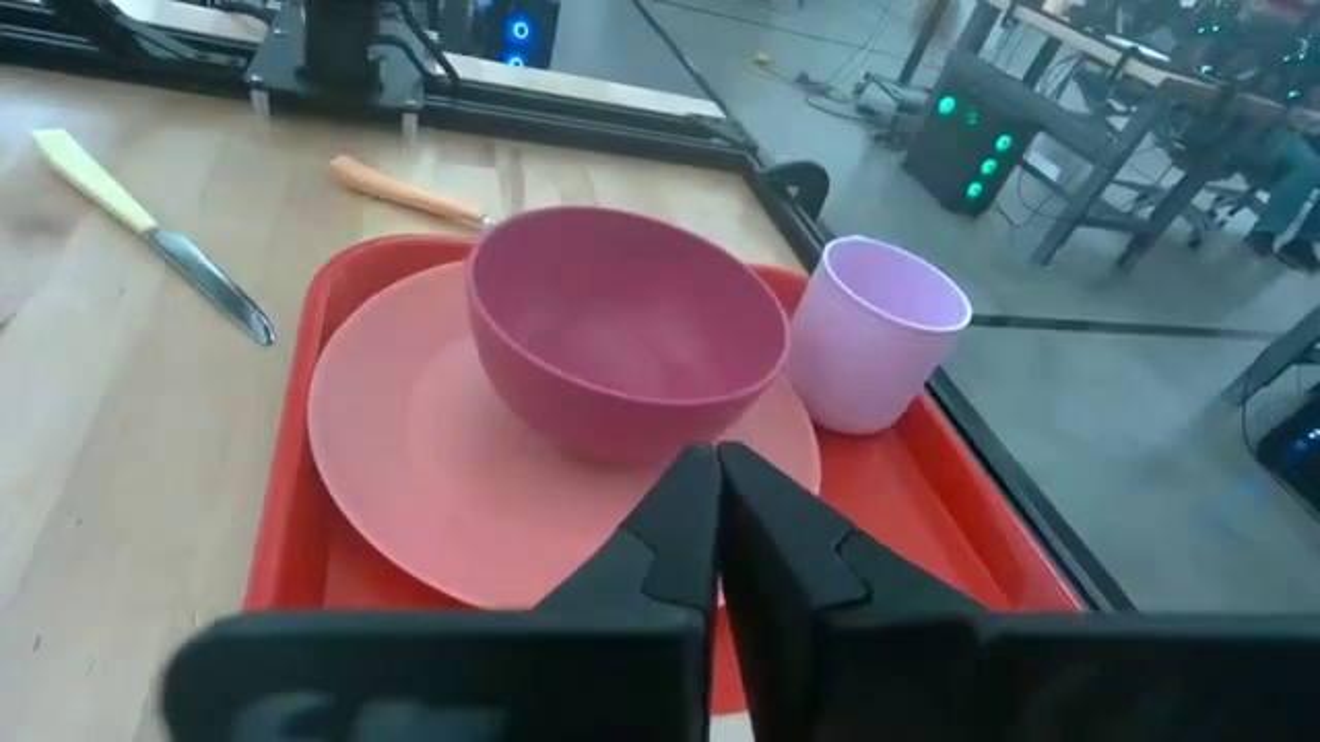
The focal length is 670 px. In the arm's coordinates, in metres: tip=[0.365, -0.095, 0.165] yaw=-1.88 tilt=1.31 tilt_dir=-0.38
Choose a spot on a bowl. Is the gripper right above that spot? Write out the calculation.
Bowl: pixel (621, 332)
Going straight down, the gripper lands: below the picture
Gap right in the picture: about 0.001 m
Gap up in the picture: about 0.243 m
Picture right, in the arm's axes = (cos(yaw), sin(yaw)) = (cos(-1.88), sin(-1.88)) = (-0.304, -0.953)
Picture up, in the arm's axes = (-sin(yaw), cos(yaw)) = (0.953, -0.304)
Move = gap right * picture right + gap up * picture up = 0.001 * (-0.304, -0.953) + 0.243 * (0.953, -0.304) = (0.231, -0.075) m
Goal = tip + move = (0.365, -0.095) + (0.231, -0.075) = (0.596, -0.170) m
Length of the move = sqrt(0.231^2 + (-0.075)^2) = 0.243 m
Lined up (within 0.02 m)? 0.243 >= 0.02, so no
